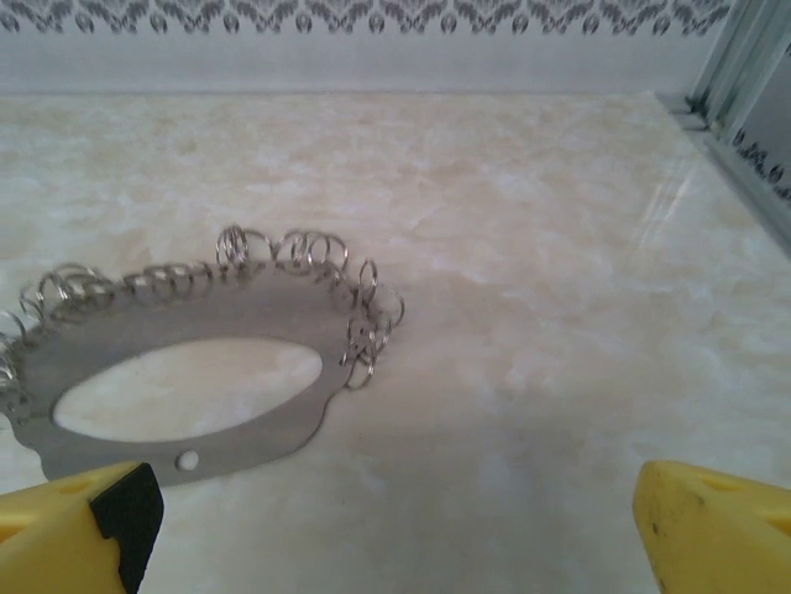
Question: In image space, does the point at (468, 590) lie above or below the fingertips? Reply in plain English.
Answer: In the picture, the point at (468, 590) is below the fingertips.

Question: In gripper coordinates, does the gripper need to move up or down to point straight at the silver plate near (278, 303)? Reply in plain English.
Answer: In gripper coordinates, pointing straight at the silver plate near (278, 303) requires the gripper to move down.

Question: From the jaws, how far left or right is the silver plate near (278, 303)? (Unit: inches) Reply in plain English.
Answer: The lateral shift required before the jaws line up with the silver plate near (278, 303) is 2.3 inches to the left.

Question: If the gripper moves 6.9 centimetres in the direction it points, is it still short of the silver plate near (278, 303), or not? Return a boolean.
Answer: True

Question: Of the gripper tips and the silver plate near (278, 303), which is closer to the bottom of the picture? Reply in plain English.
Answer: The gripper tips are nearer the bottom of the picture than the silver plate near (278, 303).

